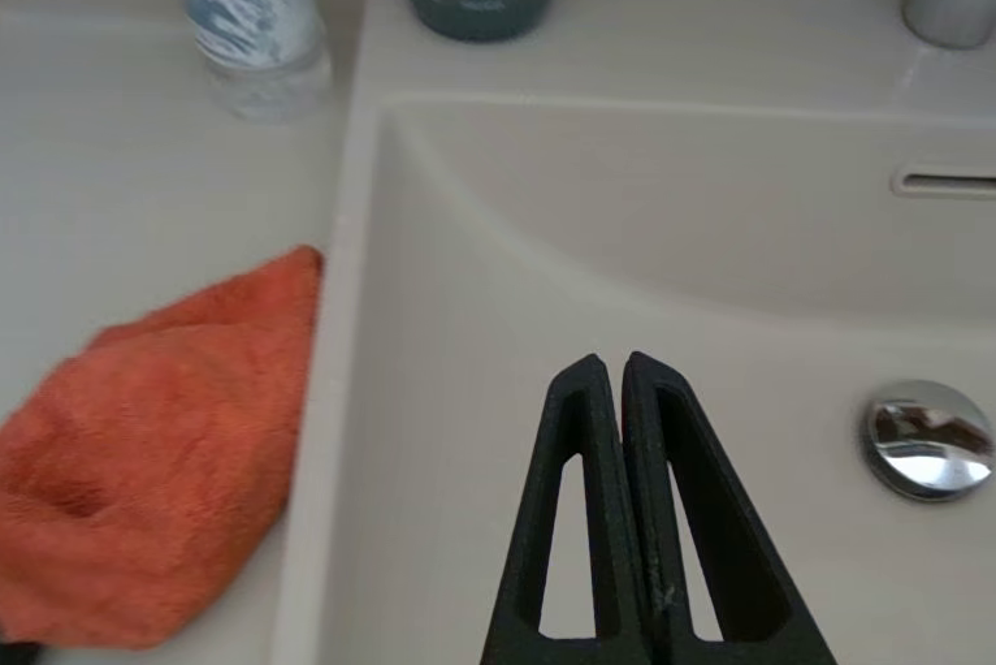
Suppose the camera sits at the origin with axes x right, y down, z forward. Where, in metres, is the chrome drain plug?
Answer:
(0.202, 0.007, 0.436)
